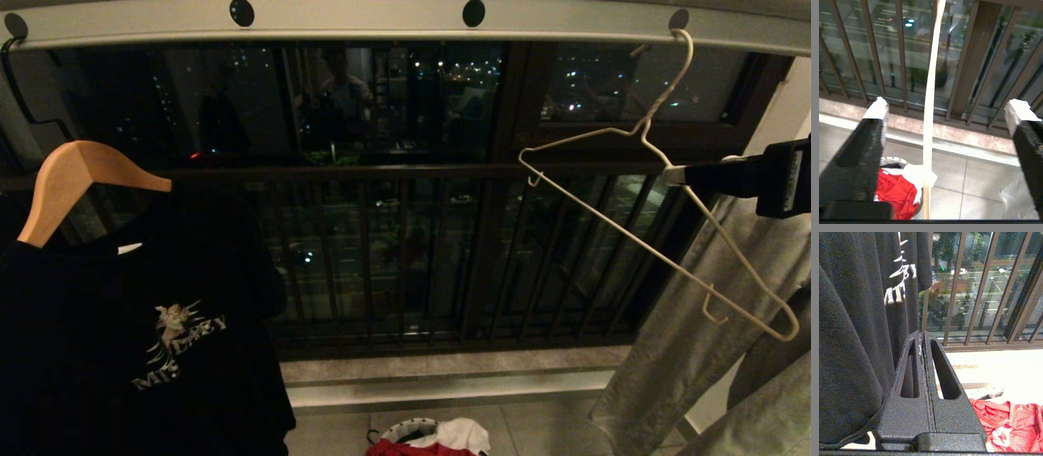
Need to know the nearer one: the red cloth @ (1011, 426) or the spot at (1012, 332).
red cloth @ (1011, 426)
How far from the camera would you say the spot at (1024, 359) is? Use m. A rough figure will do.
1.2
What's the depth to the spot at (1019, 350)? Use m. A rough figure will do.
1.3
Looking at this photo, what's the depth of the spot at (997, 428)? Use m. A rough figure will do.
0.8
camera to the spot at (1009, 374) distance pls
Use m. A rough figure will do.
1.3
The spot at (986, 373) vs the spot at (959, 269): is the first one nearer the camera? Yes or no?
No
